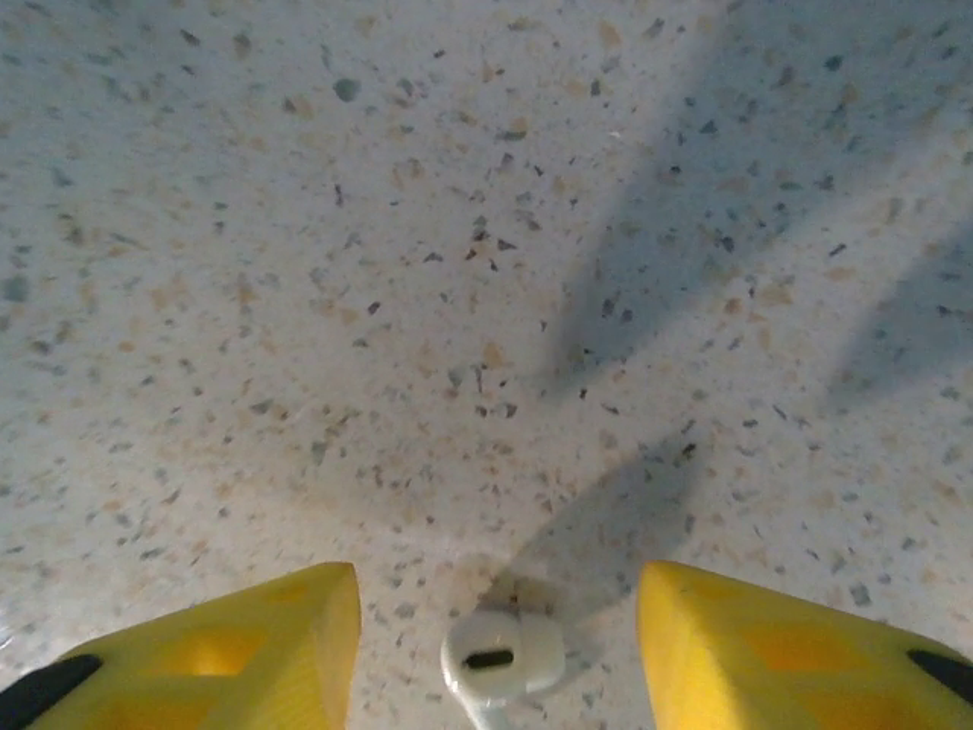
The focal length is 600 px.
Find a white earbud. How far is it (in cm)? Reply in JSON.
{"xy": [502, 659], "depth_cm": 10.7}
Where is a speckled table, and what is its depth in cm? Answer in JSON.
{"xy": [458, 228], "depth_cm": 9.0}
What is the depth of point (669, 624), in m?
0.078
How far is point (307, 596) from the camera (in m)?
0.077
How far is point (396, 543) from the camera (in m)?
0.107
